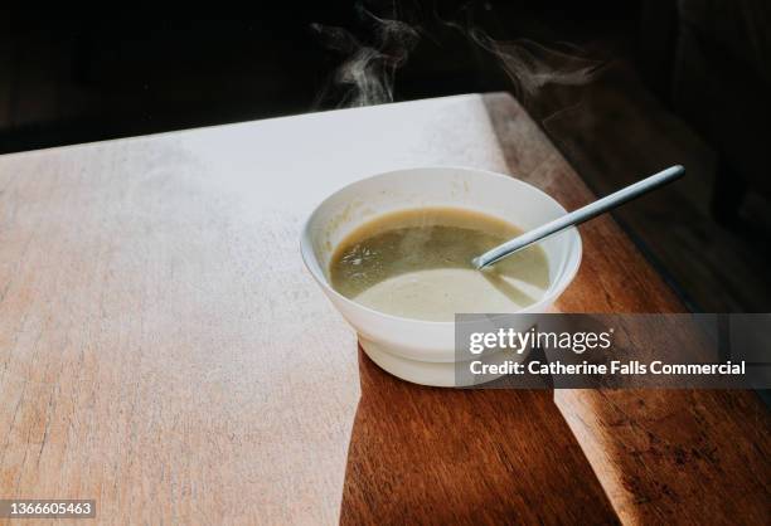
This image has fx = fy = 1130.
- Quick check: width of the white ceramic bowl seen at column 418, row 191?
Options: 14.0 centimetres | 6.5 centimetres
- 14.0 centimetres
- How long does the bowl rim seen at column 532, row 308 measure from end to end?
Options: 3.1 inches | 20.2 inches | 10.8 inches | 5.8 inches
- 5.8 inches
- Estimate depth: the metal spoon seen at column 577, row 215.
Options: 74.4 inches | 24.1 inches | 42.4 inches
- 24.1 inches
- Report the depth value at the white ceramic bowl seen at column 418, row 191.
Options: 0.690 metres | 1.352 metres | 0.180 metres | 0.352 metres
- 0.690 metres
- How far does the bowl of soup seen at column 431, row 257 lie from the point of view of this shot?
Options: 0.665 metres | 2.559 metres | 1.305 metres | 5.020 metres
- 0.665 metres
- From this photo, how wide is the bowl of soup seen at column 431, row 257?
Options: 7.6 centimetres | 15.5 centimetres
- 15.5 centimetres
